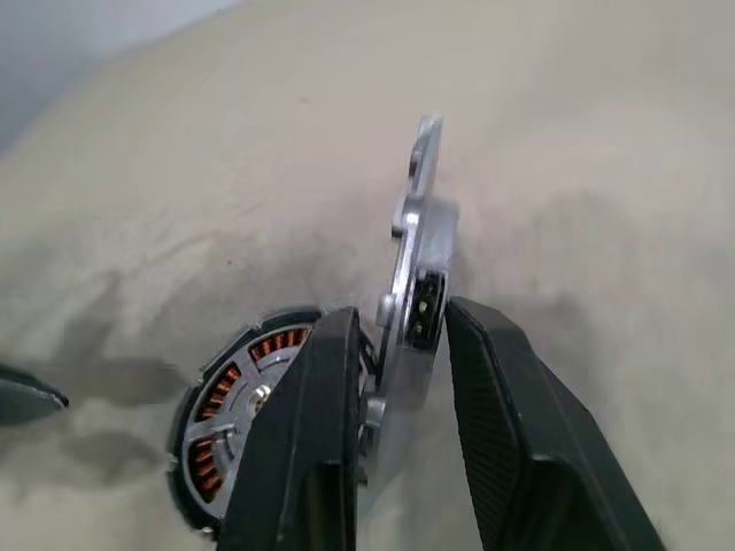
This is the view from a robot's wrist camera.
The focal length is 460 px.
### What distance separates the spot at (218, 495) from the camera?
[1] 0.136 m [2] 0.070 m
[1] 0.136 m

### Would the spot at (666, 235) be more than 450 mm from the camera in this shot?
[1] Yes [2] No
[2] No

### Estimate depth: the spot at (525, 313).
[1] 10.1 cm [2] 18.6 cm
[2] 18.6 cm

